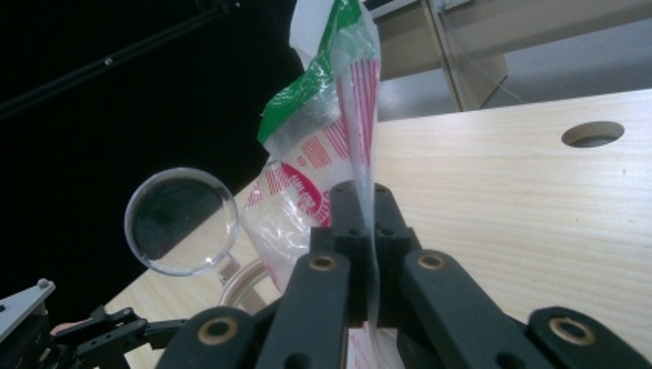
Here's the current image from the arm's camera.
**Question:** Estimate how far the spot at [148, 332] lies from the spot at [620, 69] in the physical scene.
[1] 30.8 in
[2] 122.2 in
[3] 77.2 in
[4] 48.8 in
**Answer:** [3] 77.2 in

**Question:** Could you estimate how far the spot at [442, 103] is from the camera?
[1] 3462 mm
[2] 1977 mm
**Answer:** [2] 1977 mm

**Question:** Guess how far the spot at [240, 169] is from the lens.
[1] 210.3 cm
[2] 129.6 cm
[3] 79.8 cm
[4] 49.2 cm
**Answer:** [2] 129.6 cm

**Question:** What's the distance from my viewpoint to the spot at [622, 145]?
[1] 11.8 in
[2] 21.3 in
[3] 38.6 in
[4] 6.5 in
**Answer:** [1] 11.8 in

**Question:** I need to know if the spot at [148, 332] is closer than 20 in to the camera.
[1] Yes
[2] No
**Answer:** [1] Yes

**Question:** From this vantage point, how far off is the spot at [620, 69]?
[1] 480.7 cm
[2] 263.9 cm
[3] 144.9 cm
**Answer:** [3] 144.9 cm

